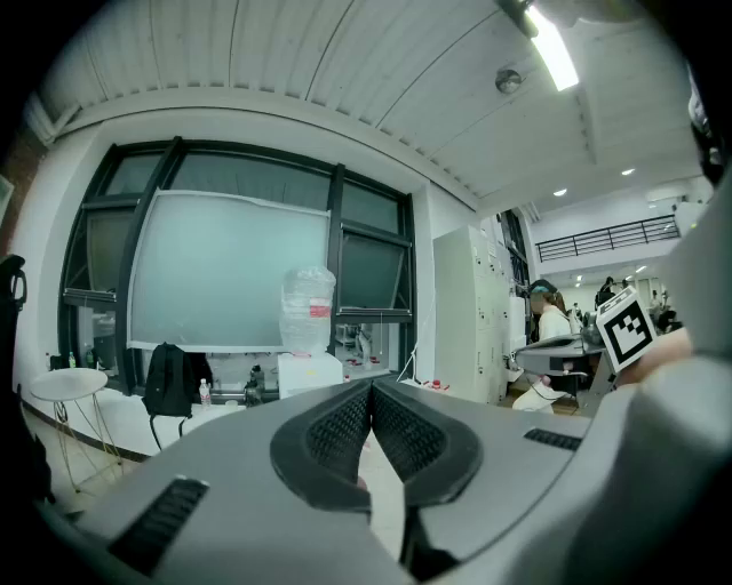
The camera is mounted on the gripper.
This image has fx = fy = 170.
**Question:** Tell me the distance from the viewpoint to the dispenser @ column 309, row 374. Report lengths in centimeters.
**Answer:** 72.8

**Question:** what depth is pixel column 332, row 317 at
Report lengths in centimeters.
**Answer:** 139.9

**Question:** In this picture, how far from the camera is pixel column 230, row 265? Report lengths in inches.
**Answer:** 43.6

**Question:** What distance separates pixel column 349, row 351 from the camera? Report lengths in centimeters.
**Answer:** 176.3

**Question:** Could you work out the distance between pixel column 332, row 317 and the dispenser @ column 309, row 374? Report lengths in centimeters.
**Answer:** 69.4

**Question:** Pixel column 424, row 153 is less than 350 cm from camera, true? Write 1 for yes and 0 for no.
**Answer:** 1

